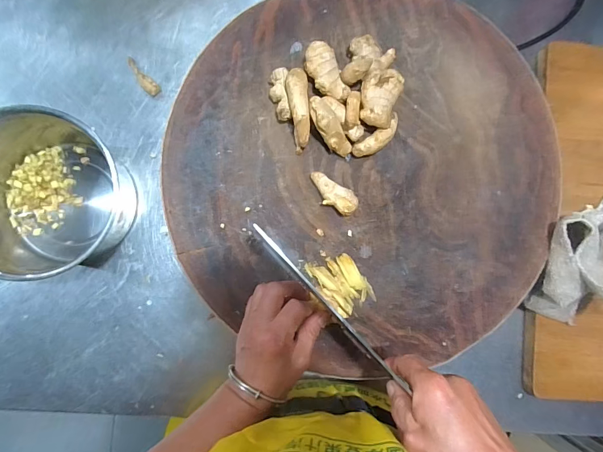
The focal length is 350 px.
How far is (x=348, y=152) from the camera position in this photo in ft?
1.32

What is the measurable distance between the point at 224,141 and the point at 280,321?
0.21 meters

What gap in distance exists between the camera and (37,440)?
1.11 meters

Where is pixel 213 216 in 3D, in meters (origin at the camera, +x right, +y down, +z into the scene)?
(-0.098, -0.011, 0.389)

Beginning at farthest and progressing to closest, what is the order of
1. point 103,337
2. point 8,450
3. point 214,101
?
point 8,450 → point 103,337 → point 214,101

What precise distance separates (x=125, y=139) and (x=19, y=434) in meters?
1.21

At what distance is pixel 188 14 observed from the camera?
477 mm

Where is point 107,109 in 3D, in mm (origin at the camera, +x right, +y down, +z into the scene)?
(-258, -155, 466)

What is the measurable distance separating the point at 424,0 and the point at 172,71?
332 millimetres

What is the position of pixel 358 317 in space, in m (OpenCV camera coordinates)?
(0.065, 0.105, 0.401)

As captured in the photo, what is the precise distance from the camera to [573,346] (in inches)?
19.12

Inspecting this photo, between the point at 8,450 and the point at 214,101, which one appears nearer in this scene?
the point at 214,101

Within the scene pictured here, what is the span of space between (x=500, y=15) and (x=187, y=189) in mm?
530

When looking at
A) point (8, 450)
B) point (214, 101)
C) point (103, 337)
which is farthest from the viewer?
point (8, 450)

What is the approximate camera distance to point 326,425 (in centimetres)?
28.5

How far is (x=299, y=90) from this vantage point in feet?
1.22

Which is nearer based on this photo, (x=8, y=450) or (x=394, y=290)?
(x=394, y=290)

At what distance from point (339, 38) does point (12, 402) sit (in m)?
0.59

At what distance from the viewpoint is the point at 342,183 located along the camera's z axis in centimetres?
41.0

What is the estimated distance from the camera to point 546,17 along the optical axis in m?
0.52

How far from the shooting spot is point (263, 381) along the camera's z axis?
0.33m

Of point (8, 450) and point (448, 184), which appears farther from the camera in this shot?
point (8, 450)

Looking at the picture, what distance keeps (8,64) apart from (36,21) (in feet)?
0.22
